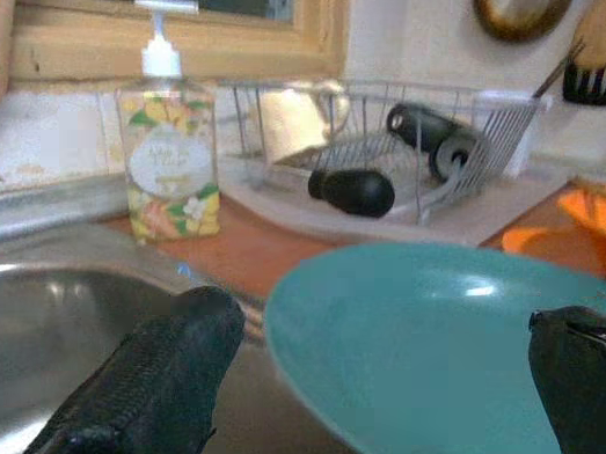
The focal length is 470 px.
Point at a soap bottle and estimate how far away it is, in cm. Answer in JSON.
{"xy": [166, 110], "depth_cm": 36.1}
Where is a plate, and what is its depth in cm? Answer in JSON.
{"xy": [400, 341], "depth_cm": 25.2}
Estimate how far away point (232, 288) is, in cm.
33.0
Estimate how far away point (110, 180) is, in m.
0.46
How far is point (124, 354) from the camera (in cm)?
7.1
